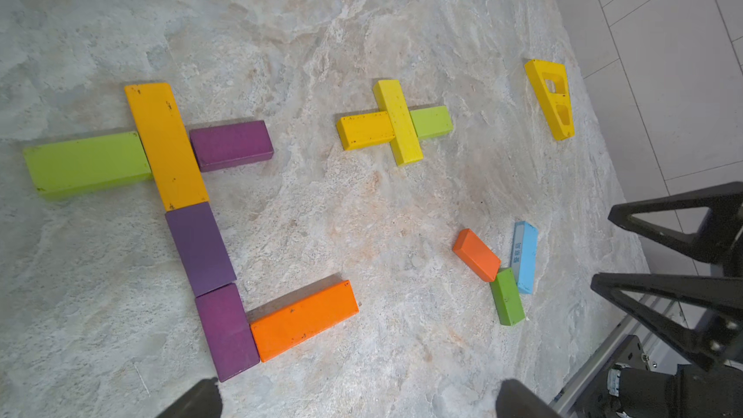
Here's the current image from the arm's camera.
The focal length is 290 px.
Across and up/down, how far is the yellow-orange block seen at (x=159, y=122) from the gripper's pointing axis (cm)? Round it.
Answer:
14 centimetres to the left, then 5 centimetres up
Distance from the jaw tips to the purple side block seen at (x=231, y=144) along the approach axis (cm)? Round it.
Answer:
17 centimetres
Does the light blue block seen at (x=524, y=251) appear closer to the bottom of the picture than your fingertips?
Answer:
nope
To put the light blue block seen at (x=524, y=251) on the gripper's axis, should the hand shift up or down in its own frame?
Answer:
down
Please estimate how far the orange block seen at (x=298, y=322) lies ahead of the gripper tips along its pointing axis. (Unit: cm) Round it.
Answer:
11 centimetres
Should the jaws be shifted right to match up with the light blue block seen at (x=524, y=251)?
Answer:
yep
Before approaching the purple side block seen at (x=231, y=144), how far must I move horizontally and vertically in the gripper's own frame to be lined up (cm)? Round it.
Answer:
10 centimetres to the left, then 4 centimetres up
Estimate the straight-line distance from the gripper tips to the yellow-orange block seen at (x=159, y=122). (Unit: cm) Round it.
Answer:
22 centimetres
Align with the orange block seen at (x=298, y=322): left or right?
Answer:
left
